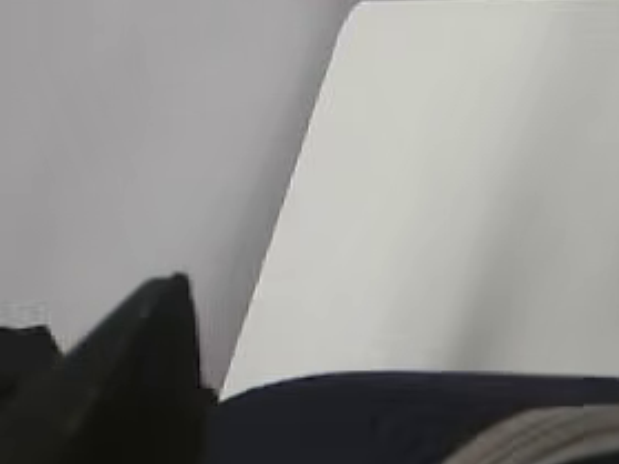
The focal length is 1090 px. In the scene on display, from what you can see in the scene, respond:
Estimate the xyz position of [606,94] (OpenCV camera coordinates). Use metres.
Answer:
(0.139, -0.064, 0.495)

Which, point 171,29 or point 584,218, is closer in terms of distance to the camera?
point 584,218

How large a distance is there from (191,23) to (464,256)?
0.35m

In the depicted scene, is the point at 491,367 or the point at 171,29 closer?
the point at 491,367

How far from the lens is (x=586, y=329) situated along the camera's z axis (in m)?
0.47

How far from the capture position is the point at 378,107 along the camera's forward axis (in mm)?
744

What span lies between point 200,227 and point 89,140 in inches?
4.44

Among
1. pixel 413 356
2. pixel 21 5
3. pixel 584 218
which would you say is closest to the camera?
pixel 584 218

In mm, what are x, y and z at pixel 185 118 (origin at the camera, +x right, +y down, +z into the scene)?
(-96, -88, 856)

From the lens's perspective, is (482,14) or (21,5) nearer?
(482,14)

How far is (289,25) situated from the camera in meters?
0.86

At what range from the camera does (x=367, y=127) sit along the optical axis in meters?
0.75

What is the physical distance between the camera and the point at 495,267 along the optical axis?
1.803 feet

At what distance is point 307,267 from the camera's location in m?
0.79

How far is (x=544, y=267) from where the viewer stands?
510mm

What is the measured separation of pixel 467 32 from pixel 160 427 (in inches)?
22.18

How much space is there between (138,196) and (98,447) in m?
0.78

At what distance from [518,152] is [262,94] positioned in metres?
0.35

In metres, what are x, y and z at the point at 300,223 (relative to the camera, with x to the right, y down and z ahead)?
(-0.006, -0.007, 0.820)

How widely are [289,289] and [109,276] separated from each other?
0.15m

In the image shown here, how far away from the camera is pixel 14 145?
81.7cm

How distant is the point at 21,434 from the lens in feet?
0.30

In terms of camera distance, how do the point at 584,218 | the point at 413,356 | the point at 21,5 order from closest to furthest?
the point at 584,218, the point at 413,356, the point at 21,5
